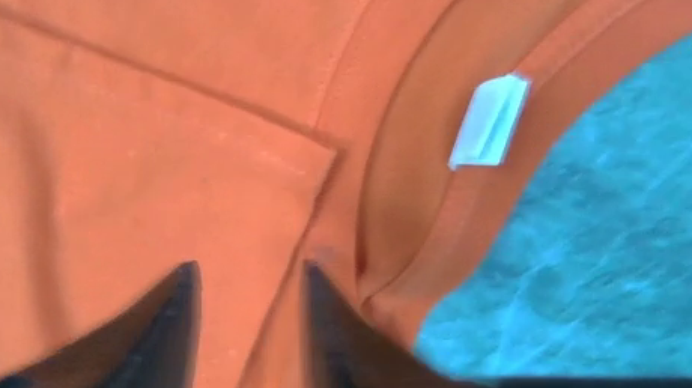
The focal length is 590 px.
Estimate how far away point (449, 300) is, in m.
0.225
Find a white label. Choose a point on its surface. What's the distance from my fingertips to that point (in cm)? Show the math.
Where the fingertips would meet: pixel (247, 277), depth ≈ 14.9 cm
White label: pixel (495, 106), depth ≈ 17.8 cm
Forward = object depth − fingertip depth = 17.8 − 14.9 = 2.9 cm
Right of the fingertips ≈ 7.4 cm
Down from the fingertips ≈ -4.8 cm
Total distance = √(forward² + right² + down²) = √(2.9² + 7.4² + (-4.8)²) = 9.3 cm
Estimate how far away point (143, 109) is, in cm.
20.3
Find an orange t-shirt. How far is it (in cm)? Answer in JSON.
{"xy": [74, 71], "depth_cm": 20.0}
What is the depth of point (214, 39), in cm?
19.4
